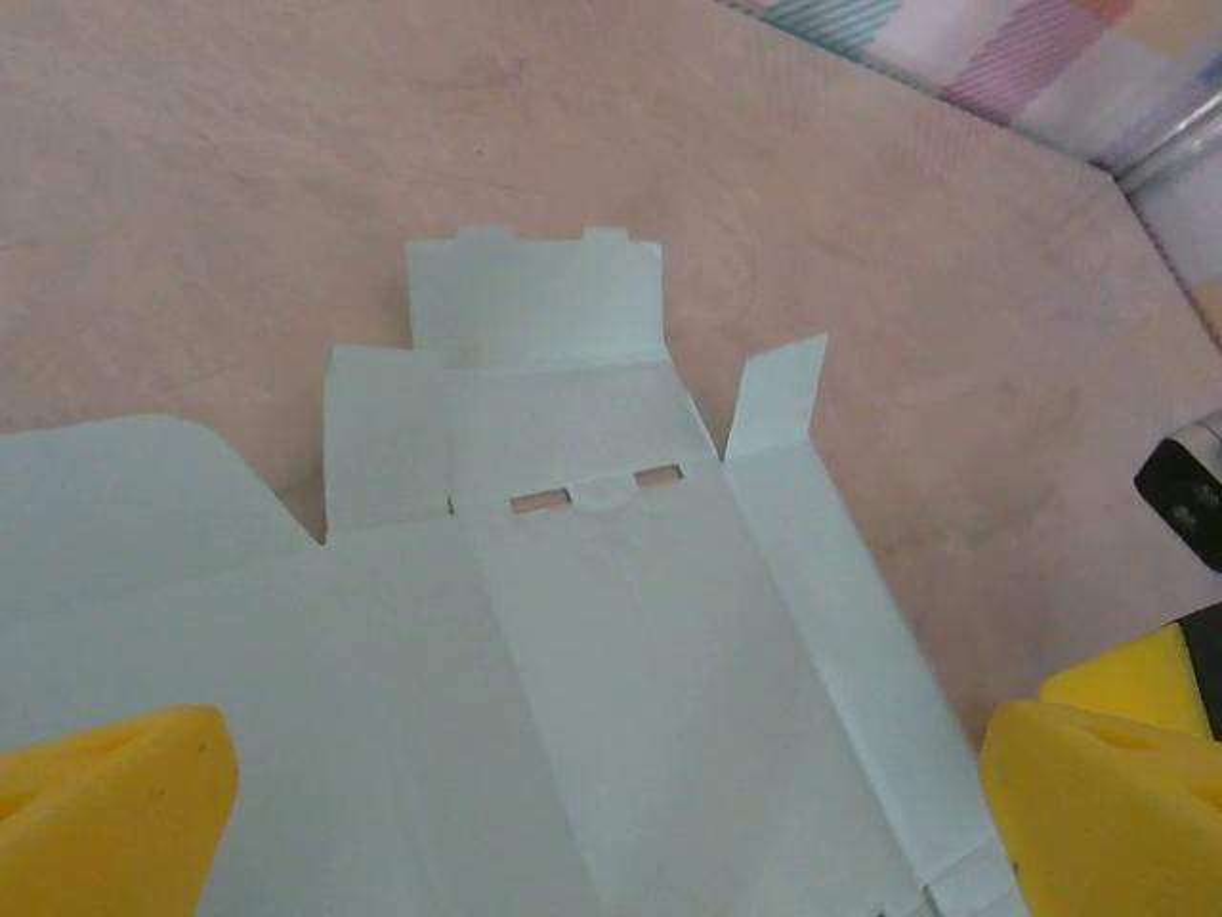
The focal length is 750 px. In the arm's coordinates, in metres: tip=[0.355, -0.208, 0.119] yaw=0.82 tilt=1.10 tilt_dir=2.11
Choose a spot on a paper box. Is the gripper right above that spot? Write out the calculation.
Paper box: at (611, 631)
Spot straight below the gripper: (391, 833)
Offset right in the picture: about 0.055 m
Offset up in the picture: about 0.055 m
Picture right, in the arm's axes = (cos(yaw), sin(yaw)) = (cos(0.82), sin(0.82)) = (0.682, 0.731)
Picture up, in the arm's axes = (-sin(yaw), cos(yaw)) = (-0.731, 0.682)
Move = offset right * picture right + offset up * picture up = 0.055 * (0.682, 0.731) + 0.055 * (-0.731, 0.682) = (-0.003, 0.078) m
Target = tip + move = (0.355, -0.208) + (-0.003, 0.078) = (0.352, -0.130) m
Length of the move = sqrt((-0.003)^2 + 0.078^2) = 0.078 m
Lined up (within 0.02 m)? 0.078 >= 0.02, so no
